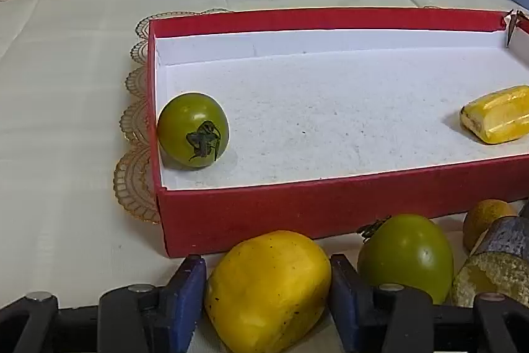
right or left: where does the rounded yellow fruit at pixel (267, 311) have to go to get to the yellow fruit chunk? right
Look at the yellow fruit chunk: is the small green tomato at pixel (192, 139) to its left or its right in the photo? left
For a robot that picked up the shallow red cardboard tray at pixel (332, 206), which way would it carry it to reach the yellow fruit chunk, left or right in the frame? right
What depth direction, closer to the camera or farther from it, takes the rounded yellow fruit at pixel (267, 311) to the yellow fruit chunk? farther
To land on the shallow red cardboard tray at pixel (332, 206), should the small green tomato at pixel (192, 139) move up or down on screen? down
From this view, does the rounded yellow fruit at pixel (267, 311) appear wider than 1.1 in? yes
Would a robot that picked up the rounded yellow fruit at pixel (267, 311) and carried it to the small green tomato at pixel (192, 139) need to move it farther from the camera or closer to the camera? farther
